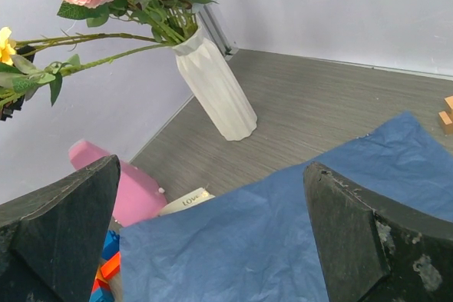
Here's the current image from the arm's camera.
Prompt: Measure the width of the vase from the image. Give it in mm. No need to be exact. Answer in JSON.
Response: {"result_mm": 78}

